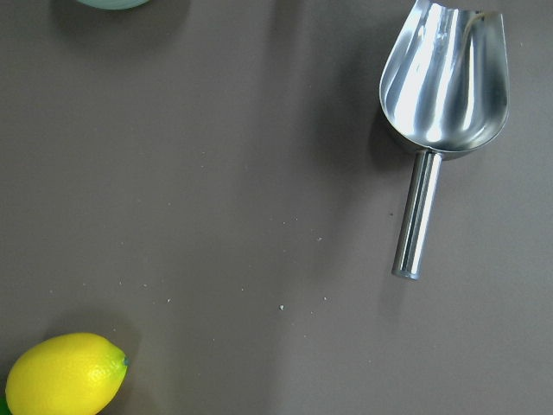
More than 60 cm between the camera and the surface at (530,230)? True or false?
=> false
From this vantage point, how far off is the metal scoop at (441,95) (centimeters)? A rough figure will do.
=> 32 cm, roughly.
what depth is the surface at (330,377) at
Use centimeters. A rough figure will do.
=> It's 33 cm away.
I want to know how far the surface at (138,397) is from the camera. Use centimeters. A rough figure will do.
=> I'd estimate 34 cm.
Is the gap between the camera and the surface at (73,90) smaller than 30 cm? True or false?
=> false
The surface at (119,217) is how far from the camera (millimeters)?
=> About 353 mm.
